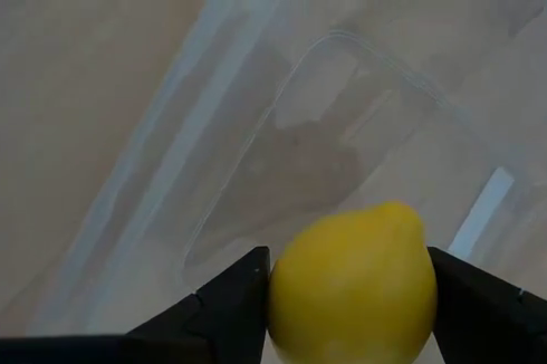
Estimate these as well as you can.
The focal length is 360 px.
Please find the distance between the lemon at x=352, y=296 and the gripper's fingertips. 3 cm
